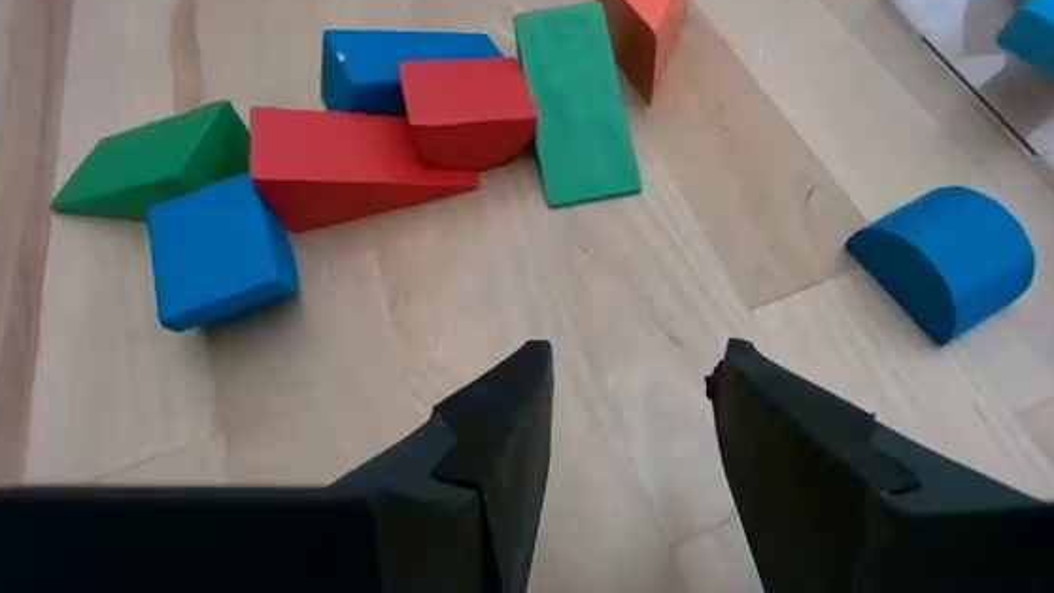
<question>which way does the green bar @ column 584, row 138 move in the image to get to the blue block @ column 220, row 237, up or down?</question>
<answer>down</answer>
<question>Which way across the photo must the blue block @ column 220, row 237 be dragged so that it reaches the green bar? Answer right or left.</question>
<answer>right</answer>
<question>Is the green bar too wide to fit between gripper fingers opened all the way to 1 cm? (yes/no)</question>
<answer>Yes</answer>
